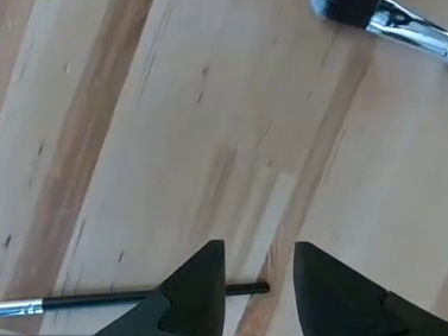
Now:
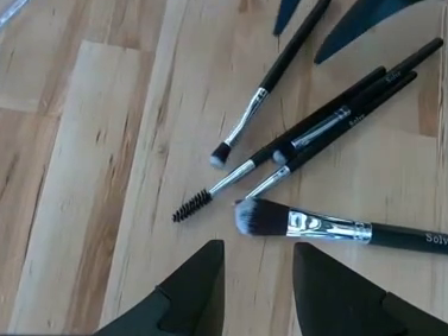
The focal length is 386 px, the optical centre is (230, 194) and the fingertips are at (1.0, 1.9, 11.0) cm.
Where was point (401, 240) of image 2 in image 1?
out of view
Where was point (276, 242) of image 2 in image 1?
[350, 35]
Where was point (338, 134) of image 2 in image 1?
out of view
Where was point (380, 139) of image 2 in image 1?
out of view
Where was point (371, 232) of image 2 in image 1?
out of view
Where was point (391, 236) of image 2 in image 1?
out of view
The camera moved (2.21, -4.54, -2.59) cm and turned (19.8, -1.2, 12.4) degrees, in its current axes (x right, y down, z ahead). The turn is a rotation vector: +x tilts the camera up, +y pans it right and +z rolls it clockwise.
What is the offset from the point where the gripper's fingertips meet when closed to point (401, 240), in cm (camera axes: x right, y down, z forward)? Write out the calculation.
Same point in image 1: out of view, so can't triangulate
Estimated depth ≈ 20.9 cm
Right of the camera = (x - centre x) * depth / focal length = (401 - 230) * 20.9 / 386 = 9.3 cm
Down from the camera = (y - centre y) * depth / focal length = (240 - 194) * 20.9 / 386 = 2.5 cm
Offset = (right, down, depth) - fingertips = (9.3, 2.5, 20.9) - (1.0, 1.9, 11.0) = (8.3, 0.6, 9.9) cm
Between the fingers? no
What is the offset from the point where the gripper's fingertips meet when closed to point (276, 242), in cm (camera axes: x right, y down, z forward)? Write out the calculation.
Same point in image 1: (350, 35)
Lens distortion: small
Without the rotation = (350, 35) rotated by (-19.8, 1.2, -12.4) degrees = (328, 155)
Parallax in y = 155 - 242 = -87 px
Pixels from centre = 155 - 194 = -39 px
Depth = (focal length * move down - pixels from centre * move ahead) / parallax = (386 * (-4.54) - (-39) * (-2.59)) / (-87) = (-1752.44 - 101.01) / (-87) = -1853.45 / (-87) = 21.3 cm
Right of the camera = (x - centre x) * depth / focal length = (276 - 230) * 21.3 / 386 = 2.5 cm
Down from the camera = (y - centre y) * depth / focal length = (242 - 194) * 21.3 / 386 = 2.6 cm
Offset = (right, down, depth) - fingertips = (2.5, 2.6, 21.3) - (1.0, 1.9, 11.0) = (1.5, 0.7, 10.3) cm
Between the fingers? no
